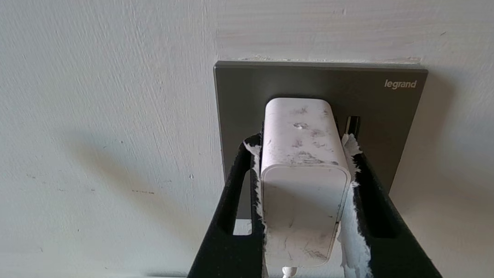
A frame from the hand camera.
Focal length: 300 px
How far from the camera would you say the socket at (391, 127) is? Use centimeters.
approximately 14.6 cm
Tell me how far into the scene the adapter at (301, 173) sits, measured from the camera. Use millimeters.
approximately 99 mm
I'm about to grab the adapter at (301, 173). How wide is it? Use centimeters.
approximately 3.0 cm
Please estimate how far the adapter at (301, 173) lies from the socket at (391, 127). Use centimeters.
approximately 7.0 cm
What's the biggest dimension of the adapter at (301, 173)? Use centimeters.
approximately 7.2 cm
